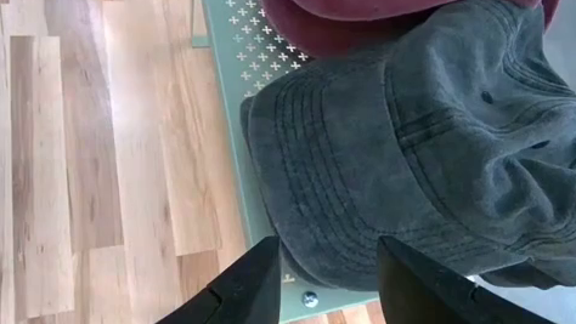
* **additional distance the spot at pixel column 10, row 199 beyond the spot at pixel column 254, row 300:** 28.2 cm.
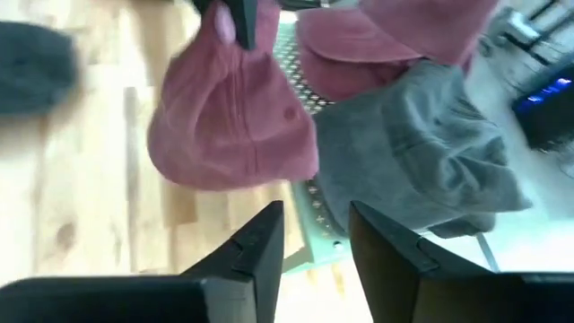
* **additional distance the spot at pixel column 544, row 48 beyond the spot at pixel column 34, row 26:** 240.8 cm.
